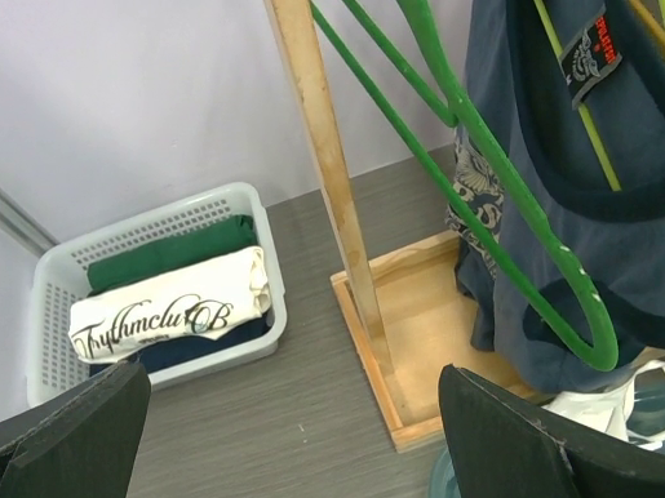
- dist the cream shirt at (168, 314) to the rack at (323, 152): 390 mm
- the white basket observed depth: 702 mm
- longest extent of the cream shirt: 269 mm
